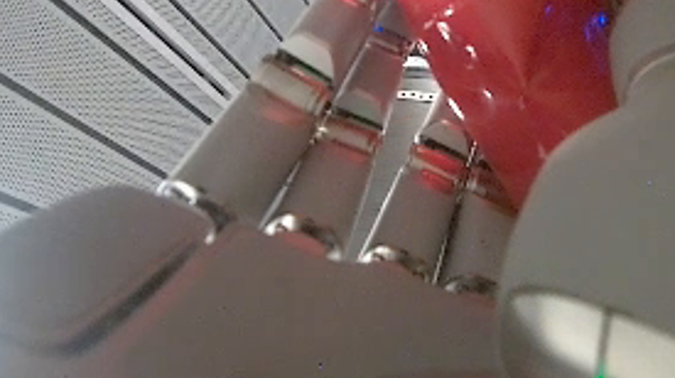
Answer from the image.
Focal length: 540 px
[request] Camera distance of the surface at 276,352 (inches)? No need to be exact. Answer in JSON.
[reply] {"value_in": 3}
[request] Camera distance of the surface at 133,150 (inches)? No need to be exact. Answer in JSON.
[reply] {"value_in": 35}
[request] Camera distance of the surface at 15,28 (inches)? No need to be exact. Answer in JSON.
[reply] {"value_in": 29}
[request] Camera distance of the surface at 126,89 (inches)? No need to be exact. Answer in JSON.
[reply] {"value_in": 34}
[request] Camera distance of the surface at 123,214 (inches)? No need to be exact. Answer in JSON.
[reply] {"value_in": 3}
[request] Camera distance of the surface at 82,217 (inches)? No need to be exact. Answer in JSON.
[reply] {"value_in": 3}
